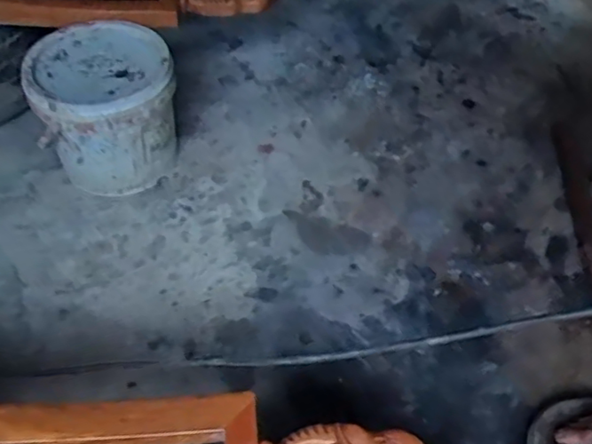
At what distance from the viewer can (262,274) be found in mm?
790

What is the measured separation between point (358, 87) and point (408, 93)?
3.30 inches

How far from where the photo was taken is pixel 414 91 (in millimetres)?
1026

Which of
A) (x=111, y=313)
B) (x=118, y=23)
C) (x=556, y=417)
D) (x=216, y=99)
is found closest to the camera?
(x=556, y=417)

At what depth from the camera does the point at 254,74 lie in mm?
1064

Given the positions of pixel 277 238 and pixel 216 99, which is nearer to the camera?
pixel 277 238

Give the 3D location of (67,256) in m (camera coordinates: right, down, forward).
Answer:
(-0.304, 0.045, 0.822)

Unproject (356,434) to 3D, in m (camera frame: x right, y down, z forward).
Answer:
(0.050, 0.177, 0.514)

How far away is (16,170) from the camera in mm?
897

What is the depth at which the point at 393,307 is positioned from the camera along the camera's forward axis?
74.6 cm

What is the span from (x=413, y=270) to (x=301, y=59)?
0.494 metres

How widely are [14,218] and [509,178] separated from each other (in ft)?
2.274

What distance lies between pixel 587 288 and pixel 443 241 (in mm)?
178

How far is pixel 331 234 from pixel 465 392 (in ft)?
0.873

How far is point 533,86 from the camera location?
0.990m

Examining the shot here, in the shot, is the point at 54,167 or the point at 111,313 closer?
the point at 111,313

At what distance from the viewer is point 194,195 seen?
89.0 centimetres

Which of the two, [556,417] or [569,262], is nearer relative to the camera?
[556,417]

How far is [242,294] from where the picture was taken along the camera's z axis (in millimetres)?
769

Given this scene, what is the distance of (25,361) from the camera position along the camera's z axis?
0.669m

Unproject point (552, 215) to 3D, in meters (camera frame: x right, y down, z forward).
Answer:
(0.343, -0.009, 0.827)

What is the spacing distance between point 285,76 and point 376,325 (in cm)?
51.5

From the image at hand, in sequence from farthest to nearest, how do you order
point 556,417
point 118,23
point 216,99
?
point 216,99, point 118,23, point 556,417
